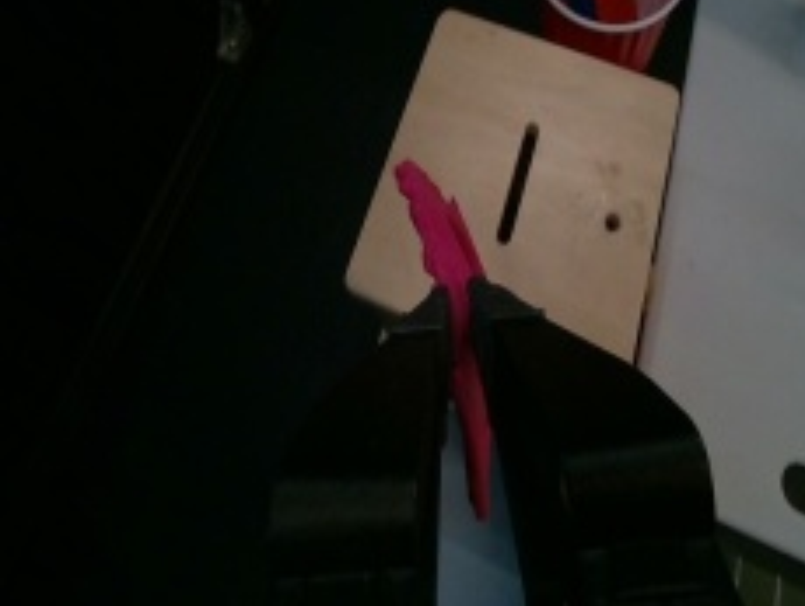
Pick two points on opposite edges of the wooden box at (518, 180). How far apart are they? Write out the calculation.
Actual size ≈ 15.5 cm
Opposite edges: (389, 153), (660, 210)
Apparent size = √((660 − 389)² + (210 − 153)²) = 277 px
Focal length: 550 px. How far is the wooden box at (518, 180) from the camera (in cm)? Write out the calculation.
Depth = focal length × actual size ÷ apparent size = 550 × 15.5 ÷ 277 = 30.8 cm
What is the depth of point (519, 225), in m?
0.30
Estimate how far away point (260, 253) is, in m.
0.43
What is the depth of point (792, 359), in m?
0.37
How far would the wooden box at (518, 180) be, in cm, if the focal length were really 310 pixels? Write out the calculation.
Depth = focal length × actual size ÷ apparent size = 310 × 15.5 ÷ 277 = 17.3 cm
